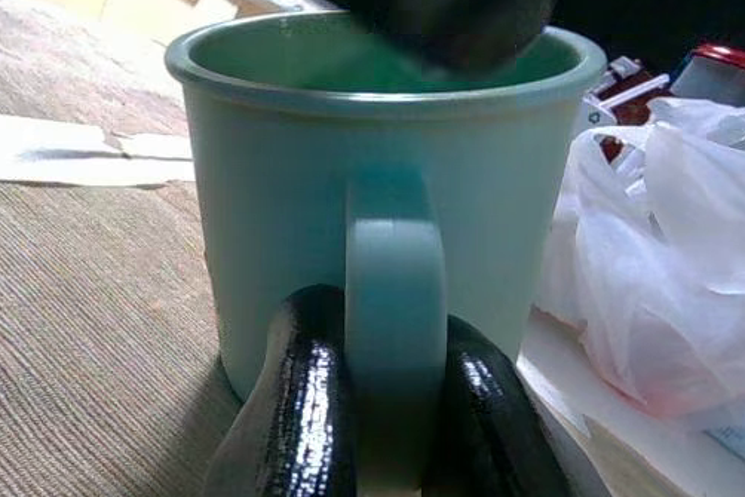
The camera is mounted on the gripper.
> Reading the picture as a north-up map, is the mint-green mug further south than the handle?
no
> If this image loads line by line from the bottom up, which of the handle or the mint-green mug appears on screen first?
the handle
